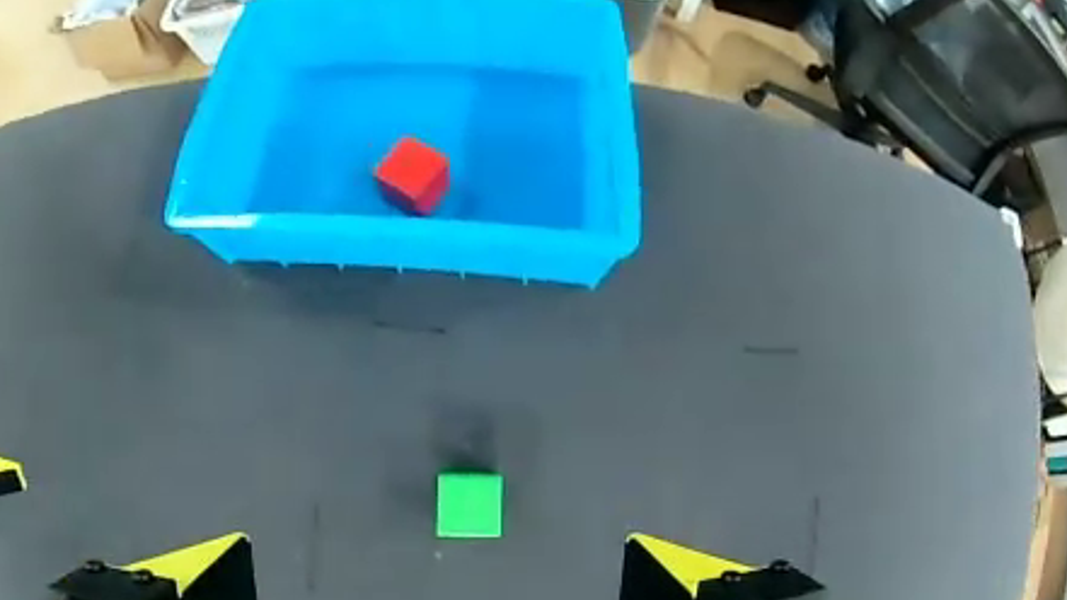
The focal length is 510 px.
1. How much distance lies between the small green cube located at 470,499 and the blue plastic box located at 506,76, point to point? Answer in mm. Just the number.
259
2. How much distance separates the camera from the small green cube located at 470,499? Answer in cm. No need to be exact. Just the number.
23
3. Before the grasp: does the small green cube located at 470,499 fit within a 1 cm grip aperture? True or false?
false
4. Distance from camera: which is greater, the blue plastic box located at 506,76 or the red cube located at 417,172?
blue plastic box
